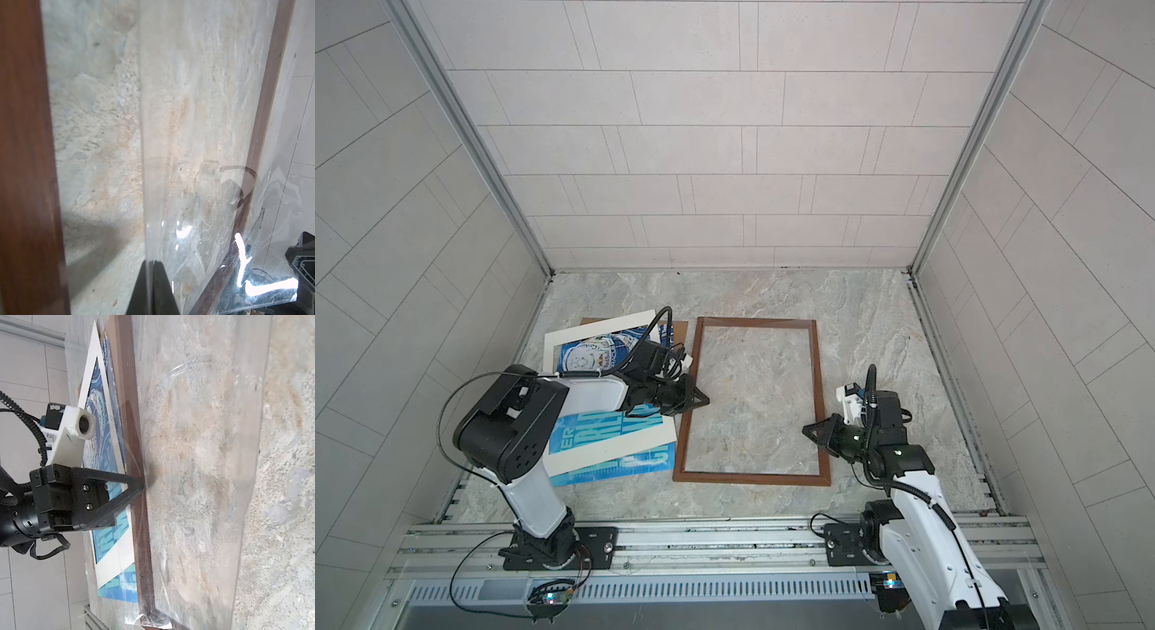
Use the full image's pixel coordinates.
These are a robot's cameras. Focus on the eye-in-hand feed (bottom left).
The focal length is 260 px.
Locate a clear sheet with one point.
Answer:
(200, 447)

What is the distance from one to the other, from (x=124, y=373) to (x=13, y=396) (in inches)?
23.34

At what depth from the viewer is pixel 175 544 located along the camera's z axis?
28.9cm

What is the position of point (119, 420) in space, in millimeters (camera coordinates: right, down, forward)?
(-52, -70, 439)

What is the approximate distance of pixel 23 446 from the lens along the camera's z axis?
0.855 metres

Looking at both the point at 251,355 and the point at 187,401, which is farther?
the point at 187,401

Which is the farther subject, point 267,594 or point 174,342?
point 174,342

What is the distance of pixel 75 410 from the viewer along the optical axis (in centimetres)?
36.3

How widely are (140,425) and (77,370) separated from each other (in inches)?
16.77

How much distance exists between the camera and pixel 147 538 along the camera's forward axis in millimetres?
350

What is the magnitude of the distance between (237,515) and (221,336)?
13.4cm

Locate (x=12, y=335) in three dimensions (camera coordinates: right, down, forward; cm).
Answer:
(-37.1, -34.0, 89.8)

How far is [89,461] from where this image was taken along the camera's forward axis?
2.145 feet

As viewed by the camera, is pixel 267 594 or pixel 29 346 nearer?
pixel 267 594

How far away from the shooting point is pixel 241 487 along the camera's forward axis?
190 mm

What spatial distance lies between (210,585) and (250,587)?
2.14 inches

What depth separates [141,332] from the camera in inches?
14.32

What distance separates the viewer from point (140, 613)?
0.373m
